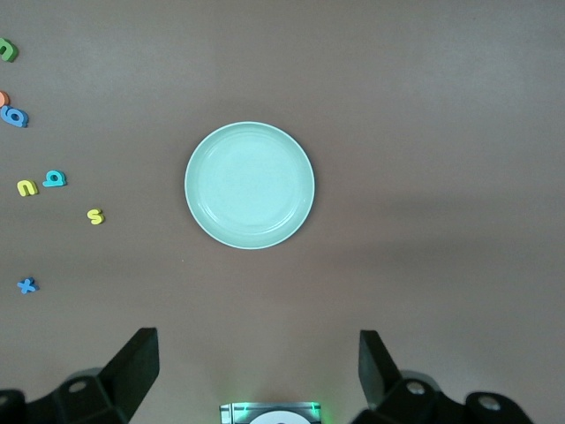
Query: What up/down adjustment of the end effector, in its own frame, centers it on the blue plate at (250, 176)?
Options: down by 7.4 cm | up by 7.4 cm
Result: up by 7.4 cm
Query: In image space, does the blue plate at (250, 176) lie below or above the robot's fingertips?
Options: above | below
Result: above
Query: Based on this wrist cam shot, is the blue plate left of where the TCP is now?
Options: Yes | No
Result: Yes
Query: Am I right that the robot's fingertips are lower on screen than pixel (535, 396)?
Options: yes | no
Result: no
